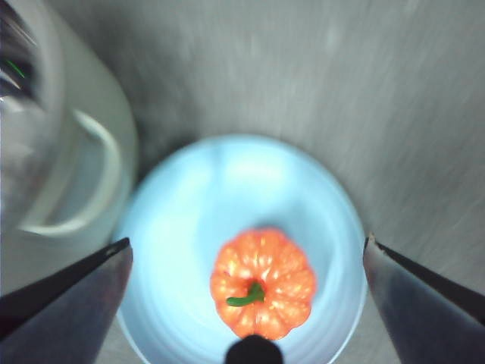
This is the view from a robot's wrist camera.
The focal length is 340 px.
Can you tell me whether the plate at 175,251 is more than 5 inches from the gripper's fingertips in a straight line?
a. Yes
b. No
a. Yes
In the frame, is the plate at 175,251 to the right or to the left of the pumpkin?
a. left
b. right
a. left
